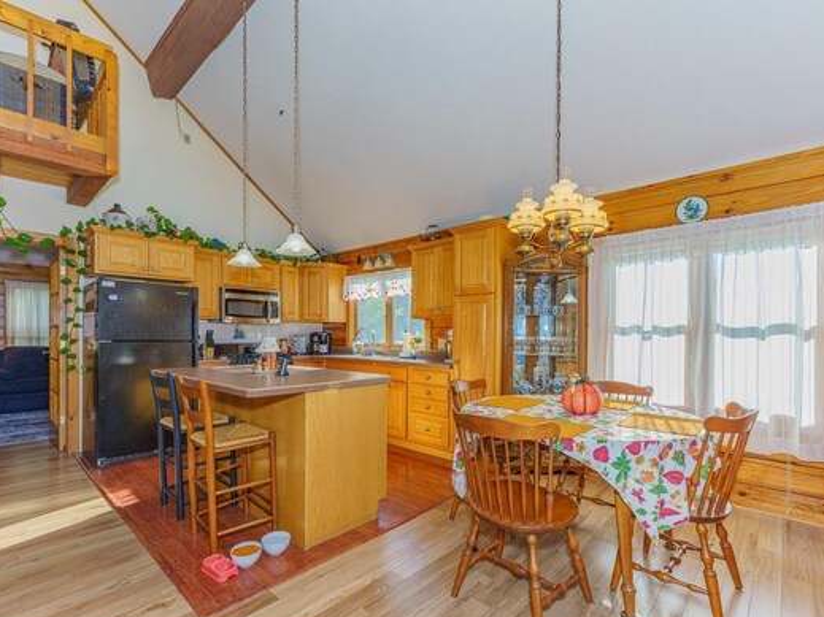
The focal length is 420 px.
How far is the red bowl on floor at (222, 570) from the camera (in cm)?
212.3
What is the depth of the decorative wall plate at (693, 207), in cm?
320.1
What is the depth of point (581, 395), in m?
2.273
